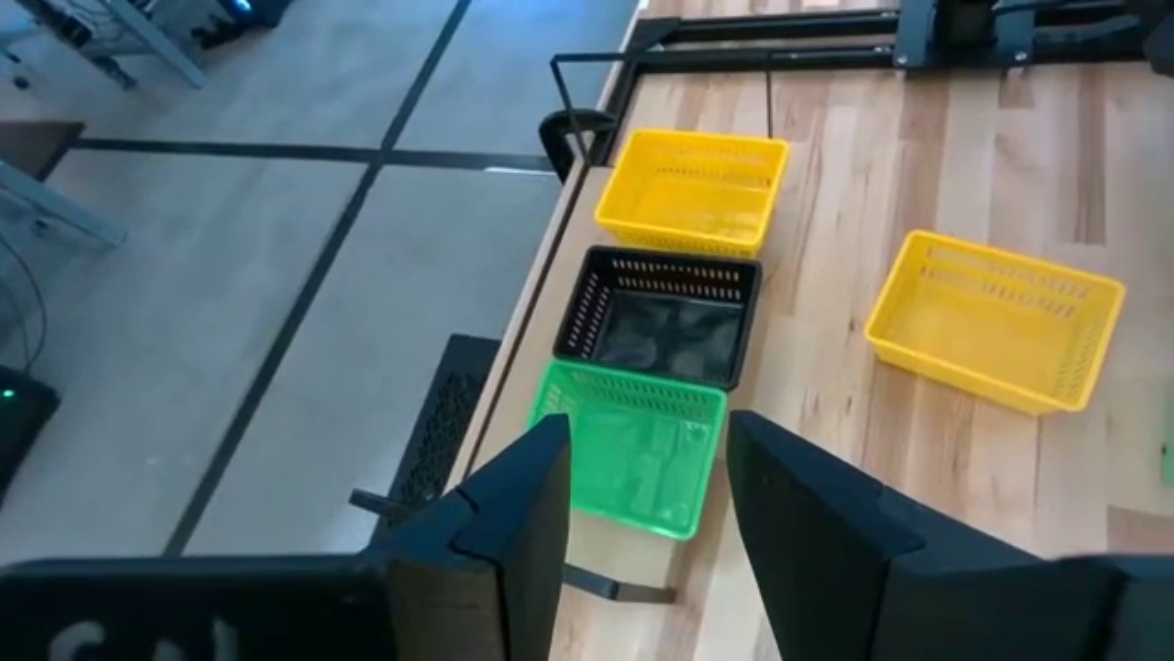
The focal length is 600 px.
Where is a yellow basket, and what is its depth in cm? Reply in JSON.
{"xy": [993, 320], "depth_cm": 50.8}
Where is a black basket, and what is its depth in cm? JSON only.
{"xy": [657, 320], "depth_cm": 56.5}
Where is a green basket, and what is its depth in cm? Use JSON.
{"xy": [646, 419], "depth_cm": 52.1}
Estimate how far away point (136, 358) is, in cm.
212.4
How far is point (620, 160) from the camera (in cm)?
56.8
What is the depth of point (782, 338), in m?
0.561
